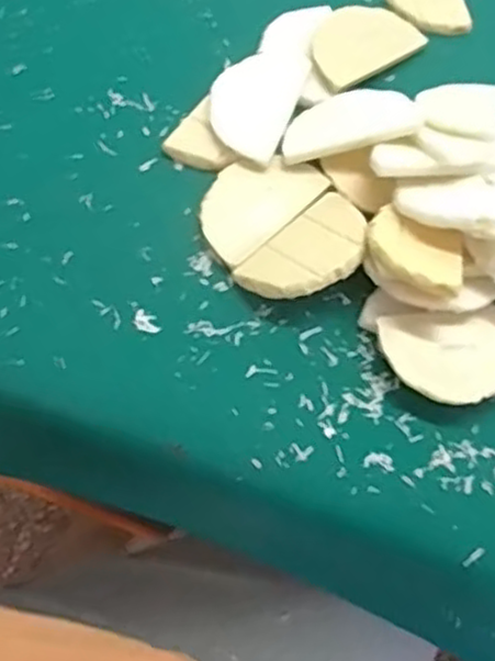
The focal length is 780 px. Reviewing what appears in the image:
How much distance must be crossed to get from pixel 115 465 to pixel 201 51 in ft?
0.76

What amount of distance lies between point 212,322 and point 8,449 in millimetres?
115

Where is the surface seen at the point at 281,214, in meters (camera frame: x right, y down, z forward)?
(0.017, -0.057, 0.382)

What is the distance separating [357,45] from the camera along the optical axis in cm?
42.1

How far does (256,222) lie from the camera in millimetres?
381

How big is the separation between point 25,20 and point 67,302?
17.9 cm

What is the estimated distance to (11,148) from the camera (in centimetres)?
39.8

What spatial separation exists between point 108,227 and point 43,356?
0.240 feet

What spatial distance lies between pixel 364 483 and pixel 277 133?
0.595 ft

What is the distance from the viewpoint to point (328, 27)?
1.390 feet

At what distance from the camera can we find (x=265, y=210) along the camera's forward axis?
0.38 meters

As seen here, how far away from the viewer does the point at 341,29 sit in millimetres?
424

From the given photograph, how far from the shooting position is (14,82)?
41.3 centimetres

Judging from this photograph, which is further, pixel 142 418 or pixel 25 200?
pixel 25 200

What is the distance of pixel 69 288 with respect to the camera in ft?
1.20

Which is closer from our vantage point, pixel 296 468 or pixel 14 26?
pixel 296 468

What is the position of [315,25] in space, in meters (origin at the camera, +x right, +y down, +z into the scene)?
(0.038, -0.169, 0.425)

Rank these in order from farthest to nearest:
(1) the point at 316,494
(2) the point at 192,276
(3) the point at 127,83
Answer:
(3) the point at 127,83 > (2) the point at 192,276 > (1) the point at 316,494

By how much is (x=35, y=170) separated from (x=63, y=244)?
4.5cm

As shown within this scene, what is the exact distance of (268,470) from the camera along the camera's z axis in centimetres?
33.6

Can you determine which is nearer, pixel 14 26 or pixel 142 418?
pixel 142 418

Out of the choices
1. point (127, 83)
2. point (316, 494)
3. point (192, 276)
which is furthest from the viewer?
point (127, 83)

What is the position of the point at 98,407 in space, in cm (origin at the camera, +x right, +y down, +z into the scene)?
(-6.6, 3.4, 34.7)
